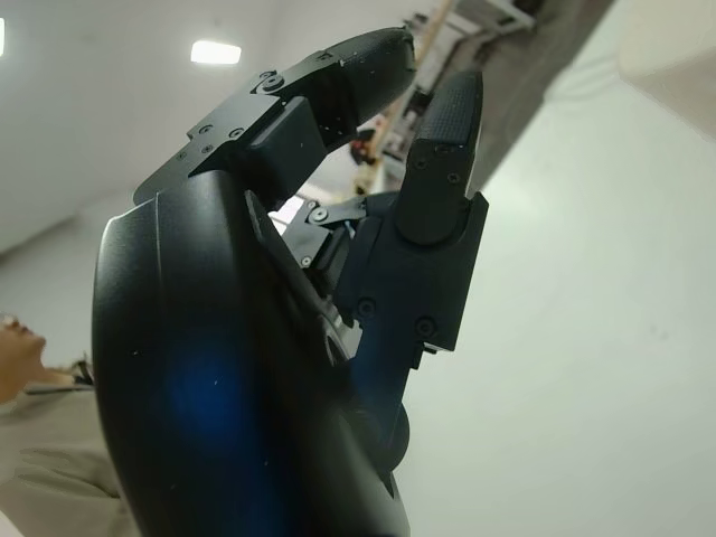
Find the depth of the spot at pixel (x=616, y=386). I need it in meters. 0.262 meters
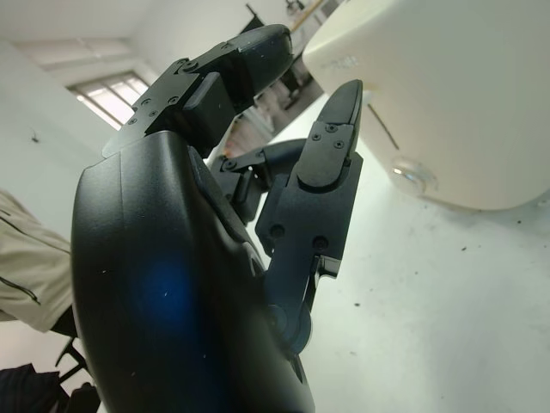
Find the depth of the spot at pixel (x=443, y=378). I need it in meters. 0.140 meters
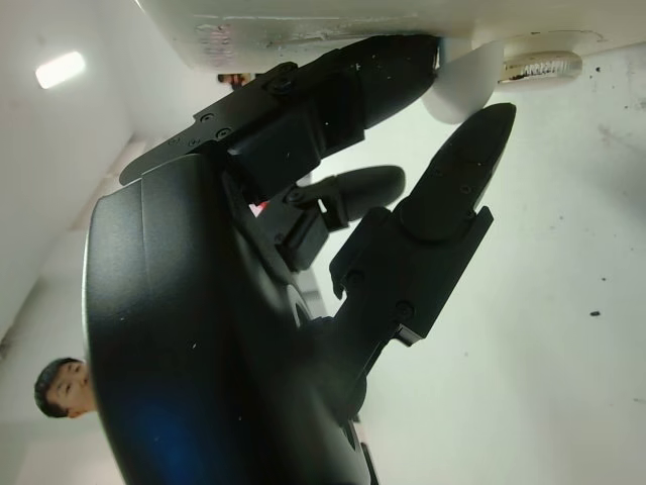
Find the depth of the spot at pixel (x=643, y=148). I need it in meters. 0.084 meters
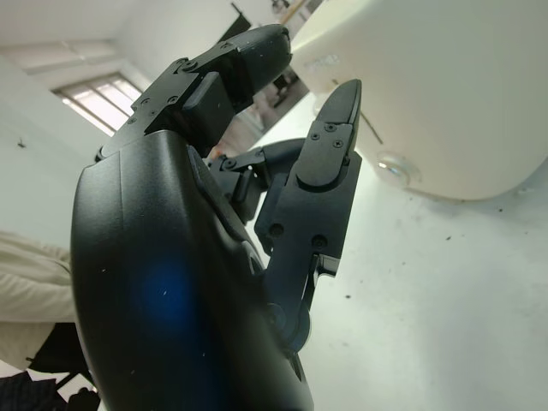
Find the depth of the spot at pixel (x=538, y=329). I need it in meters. 0.121 meters
